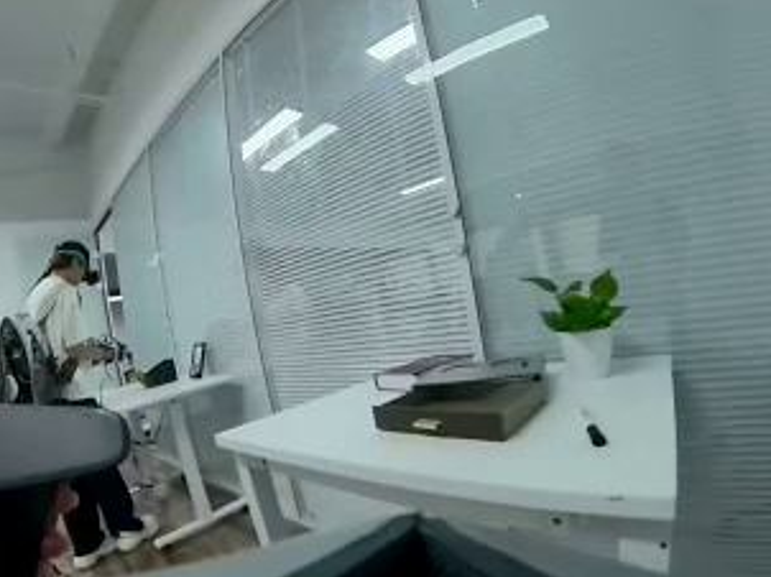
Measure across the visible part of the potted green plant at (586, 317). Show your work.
Actual span ≈ 12.2 cm
Opposite edges: (557, 331), (615, 304)
Span in pixels = sqrt((615 - 557)^2 + (331 - 304)^2) = 64 px
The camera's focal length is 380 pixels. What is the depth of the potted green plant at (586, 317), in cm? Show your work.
Distance from the camera = focal length * actual span / span in pixels = 380 * 12.2 / 64 = 72.4 cm
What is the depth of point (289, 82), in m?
1.25
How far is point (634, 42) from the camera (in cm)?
68.7
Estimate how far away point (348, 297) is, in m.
1.27
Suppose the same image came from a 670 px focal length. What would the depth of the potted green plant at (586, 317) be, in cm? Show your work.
Distance from the camera = focal length * actual span / span in pixels = 670 * 12.2 / 64 = 127.7 cm
